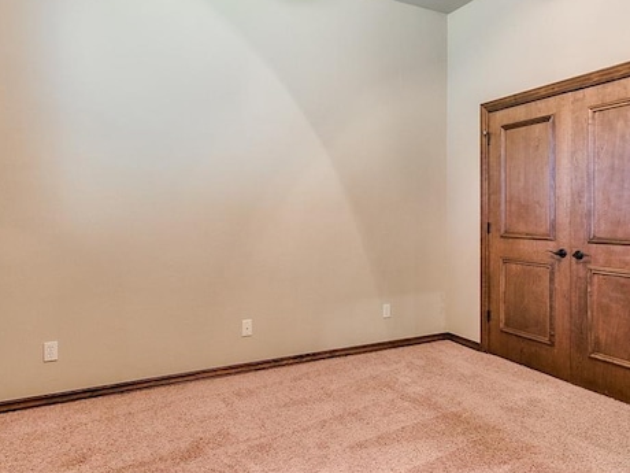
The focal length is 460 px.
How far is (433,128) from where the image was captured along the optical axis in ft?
13.5

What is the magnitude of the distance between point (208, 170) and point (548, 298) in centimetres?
261

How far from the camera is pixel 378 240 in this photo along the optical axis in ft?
12.8

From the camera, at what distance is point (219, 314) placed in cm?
333

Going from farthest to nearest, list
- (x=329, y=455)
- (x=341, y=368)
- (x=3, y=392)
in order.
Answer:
(x=341, y=368) → (x=3, y=392) → (x=329, y=455)

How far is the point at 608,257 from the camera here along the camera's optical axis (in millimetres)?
2849

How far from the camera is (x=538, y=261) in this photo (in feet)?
10.9

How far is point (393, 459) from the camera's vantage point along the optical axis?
83.7 inches

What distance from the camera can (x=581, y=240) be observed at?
3015 mm

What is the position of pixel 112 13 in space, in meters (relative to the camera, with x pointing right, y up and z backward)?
(-1.29, 1.43, -2.93)

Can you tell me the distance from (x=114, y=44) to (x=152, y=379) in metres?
2.20

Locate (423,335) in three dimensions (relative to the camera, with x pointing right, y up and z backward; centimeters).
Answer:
(100, -89, -414)

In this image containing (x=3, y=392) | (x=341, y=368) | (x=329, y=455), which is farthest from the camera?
(x=341, y=368)

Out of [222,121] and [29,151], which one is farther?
[222,121]

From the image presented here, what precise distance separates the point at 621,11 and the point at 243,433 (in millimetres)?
3342

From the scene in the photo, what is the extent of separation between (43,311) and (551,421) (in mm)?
3018

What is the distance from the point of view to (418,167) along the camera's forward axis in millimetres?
4062

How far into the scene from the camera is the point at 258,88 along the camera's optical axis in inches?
133

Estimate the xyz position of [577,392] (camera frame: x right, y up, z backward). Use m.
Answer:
(1.70, -1.01, -2.92)

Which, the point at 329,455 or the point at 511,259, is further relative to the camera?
the point at 511,259

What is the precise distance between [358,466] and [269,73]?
2.67m

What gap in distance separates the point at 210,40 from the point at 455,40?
223 centimetres
